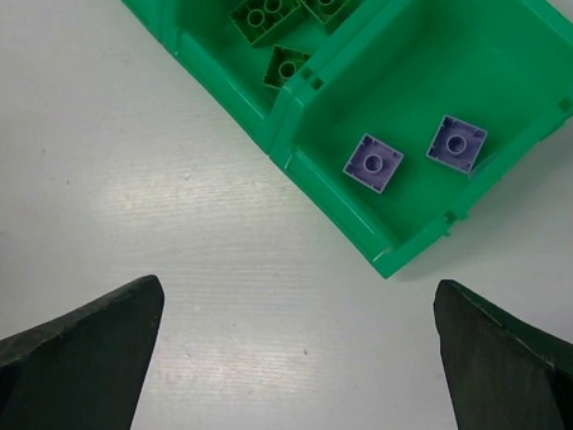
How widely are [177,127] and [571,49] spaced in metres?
0.284

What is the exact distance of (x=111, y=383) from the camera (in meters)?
0.117

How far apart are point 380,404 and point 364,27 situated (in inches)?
10.22

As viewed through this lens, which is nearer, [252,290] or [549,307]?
[549,307]

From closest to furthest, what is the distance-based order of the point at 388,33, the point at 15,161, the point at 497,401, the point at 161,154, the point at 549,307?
the point at 497,401
the point at 388,33
the point at 549,307
the point at 161,154
the point at 15,161

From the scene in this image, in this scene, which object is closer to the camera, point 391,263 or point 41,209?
point 391,263

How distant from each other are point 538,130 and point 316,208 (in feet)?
0.541

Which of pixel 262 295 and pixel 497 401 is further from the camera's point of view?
pixel 262 295

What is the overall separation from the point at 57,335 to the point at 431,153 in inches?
11.40

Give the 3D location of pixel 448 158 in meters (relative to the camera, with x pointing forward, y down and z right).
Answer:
(0.339, -0.039, 0.112)

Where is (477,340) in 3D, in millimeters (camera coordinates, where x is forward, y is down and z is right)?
(106, 28, 42)

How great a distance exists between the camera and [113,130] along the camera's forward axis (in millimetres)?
423

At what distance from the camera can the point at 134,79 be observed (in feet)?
1.378

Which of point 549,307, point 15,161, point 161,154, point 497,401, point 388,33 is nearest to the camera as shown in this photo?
point 497,401

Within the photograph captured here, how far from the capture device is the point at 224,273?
0.394 m

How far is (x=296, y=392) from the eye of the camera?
0.375 meters

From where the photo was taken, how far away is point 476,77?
1.130 feet

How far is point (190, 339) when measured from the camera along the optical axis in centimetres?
39.8

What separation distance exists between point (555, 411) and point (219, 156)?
1.147 ft

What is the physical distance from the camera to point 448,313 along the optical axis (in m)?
0.131

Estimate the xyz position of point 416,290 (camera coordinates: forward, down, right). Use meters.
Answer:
(0.357, 0.055, 0.095)

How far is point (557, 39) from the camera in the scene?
27.4 centimetres

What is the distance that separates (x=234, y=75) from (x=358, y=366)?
230mm
